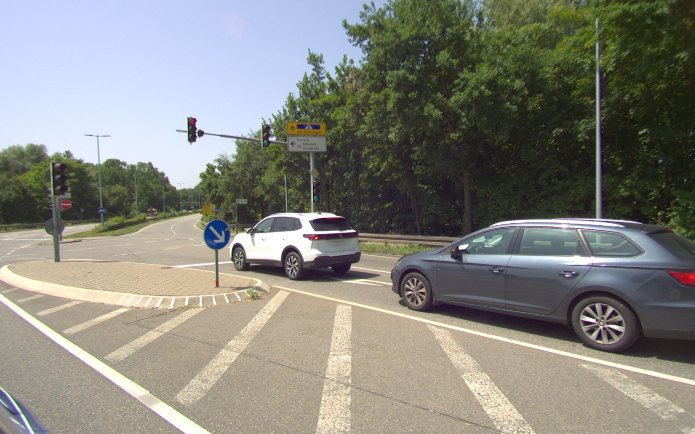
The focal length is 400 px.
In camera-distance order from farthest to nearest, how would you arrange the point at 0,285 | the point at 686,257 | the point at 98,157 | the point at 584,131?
the point at 98,157
the point at 584,131
the point at 0,285
the point at 686,257

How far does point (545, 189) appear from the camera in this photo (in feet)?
51.2

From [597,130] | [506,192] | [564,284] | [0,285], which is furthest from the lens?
[506,192]

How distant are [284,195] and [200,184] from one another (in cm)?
3132

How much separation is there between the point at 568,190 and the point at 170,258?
1556 centimetres

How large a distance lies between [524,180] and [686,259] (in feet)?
41.1

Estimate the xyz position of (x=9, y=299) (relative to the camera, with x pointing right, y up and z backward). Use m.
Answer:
(-6.65, -1.58, -7.67)

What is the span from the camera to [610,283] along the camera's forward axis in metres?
4.44

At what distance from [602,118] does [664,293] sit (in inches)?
511

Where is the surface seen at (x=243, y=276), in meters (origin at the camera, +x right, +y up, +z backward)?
(-2.78, -1.54, -10.54)

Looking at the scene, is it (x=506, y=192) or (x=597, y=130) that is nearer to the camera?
(x=597, y=130)

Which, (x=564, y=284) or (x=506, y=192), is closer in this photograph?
(x=564, y=284)

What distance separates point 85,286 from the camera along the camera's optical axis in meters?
8.15

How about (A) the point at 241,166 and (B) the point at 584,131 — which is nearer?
(B) the point at 584,131

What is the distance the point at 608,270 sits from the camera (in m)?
4.50

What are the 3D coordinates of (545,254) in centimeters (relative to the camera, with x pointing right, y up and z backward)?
(245, -45, -502)

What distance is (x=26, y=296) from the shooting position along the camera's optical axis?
7.84m

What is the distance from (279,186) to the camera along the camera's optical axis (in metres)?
34.3

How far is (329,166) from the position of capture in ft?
79.3

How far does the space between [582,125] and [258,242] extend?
36.9 ft

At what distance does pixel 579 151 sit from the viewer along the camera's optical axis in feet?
51.2

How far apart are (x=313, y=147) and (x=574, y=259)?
721 inches

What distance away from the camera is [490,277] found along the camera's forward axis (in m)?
5.44
